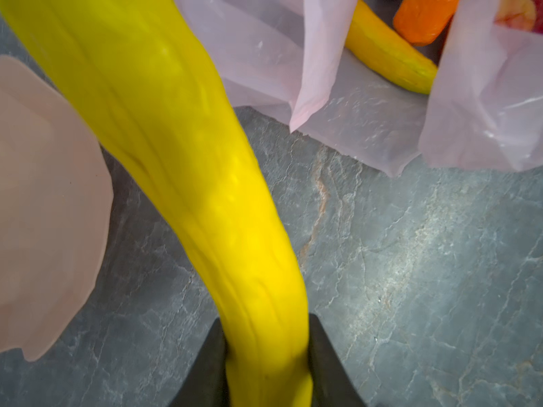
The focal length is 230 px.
> the orange fruit @ (422, 17) or the banana @ (200, 176) nearer to camera
the banana
> the spot at (499, 390) or the spot at (63, 183) nearer to camera
the spot at (499, 390)
> the spot at (47, 243) or the spot at (495, 353) nearer to camera
the spot at (495, 353)
> Range to the spot at (64, 249)? (in m)
about 0.244m
> Please compute the straight-line distance between the orange fruit @ (422, 17) and the banana @ (200, 176). (in m)
about 0.230m
> Can you tell how far the spot at (115, 292) is from the camera? (in m)
about 0.245m
